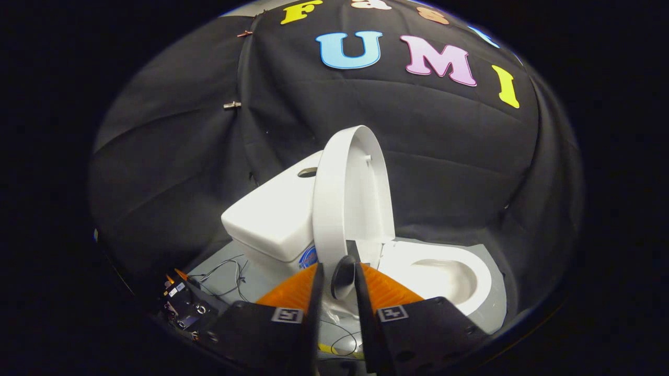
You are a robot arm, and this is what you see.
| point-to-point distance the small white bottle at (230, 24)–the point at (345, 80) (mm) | Can't see any small white bottle. |
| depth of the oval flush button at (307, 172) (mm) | 328 |
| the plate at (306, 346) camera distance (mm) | Not found. |
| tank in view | Yes. |
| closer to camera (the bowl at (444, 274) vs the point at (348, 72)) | bowl at (444, 274) |
